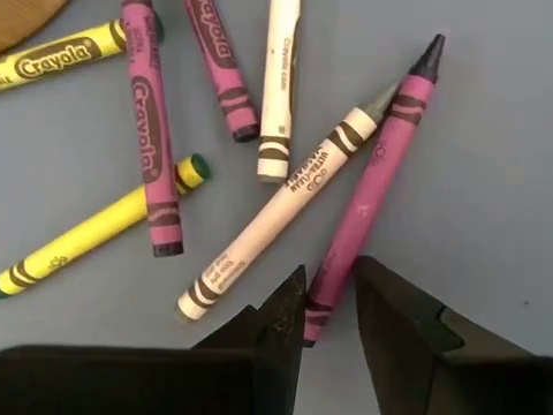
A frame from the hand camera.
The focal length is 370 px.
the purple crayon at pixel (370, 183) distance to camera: 9.9 cm
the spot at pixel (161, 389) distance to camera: 3.6 cm
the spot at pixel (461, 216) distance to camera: 10.0 cm
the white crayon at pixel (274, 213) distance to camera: 10.3 cm
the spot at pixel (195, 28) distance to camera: 10.9 cm
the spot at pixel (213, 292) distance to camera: 10.8 cm
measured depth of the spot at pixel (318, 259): 10.8 cm
